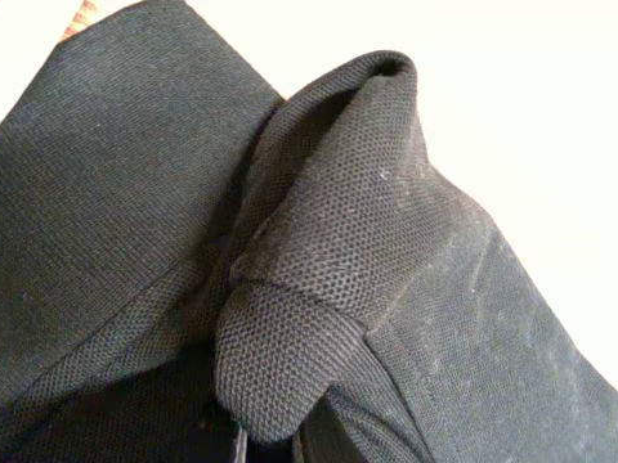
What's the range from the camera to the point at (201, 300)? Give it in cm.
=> Roughly 9.0 cm
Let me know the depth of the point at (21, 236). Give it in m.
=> Roughly 0.081 m
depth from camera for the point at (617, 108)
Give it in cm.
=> Roughly 20.5 cm
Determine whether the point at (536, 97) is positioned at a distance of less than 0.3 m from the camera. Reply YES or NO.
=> YES
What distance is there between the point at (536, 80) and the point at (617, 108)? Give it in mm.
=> Roughly 55 mm
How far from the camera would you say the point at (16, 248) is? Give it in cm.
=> Roughly 8.0 cm
